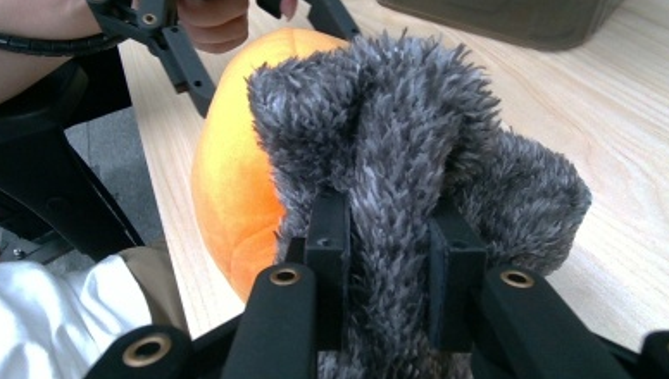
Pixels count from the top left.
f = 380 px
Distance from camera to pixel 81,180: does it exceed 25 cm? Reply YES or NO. YES
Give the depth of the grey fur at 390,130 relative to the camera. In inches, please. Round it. I'd say 3 in.
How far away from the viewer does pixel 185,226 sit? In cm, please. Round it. 26 cm or so.
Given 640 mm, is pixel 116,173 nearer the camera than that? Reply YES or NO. NO
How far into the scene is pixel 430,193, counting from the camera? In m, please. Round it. It's roughly 0.08 m from the lens.
